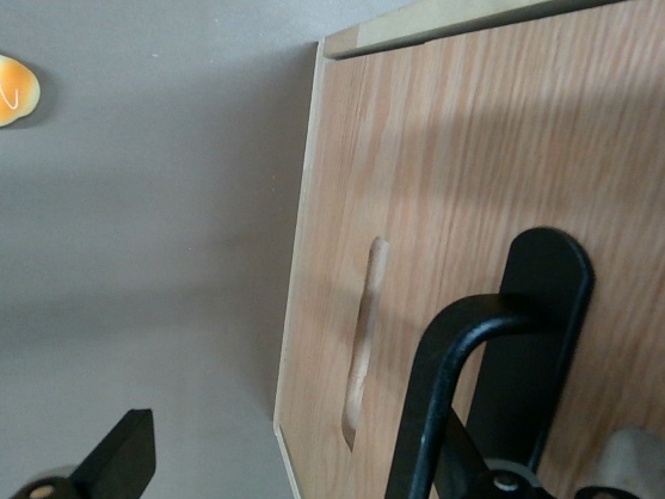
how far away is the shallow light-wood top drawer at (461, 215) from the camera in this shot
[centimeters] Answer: 17.3 centimeters
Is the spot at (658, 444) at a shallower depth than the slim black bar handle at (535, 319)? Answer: yes
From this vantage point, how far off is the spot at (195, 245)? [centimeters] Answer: 35.4 centimeters
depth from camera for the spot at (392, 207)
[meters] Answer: 0.226 meters
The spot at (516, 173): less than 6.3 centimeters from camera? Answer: no
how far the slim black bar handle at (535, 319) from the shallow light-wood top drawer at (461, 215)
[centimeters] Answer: 5.5 centimeters
